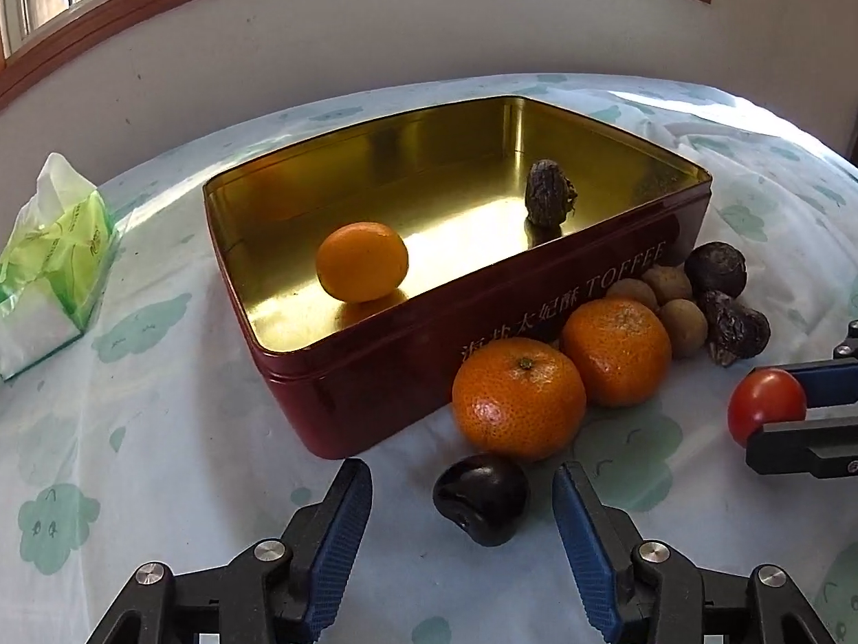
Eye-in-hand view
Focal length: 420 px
1. With a horizontal ruler's zero at the left edge of the photo, which has the smaller reading, the small black glossy fruit @ (483, 493) or the dark wrinkled fruit @ (739, 331)? Answer in JSON.
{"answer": "the small black glossy fruit"}
2. If a strip of tape covers one side edge of the picture far enough to hide the small black glossy fruit @ (483, 493) but not the dark wrinkled fruit @ (739, 331), which edge is it on: left or right? Answer in JSON.
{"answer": "left"}
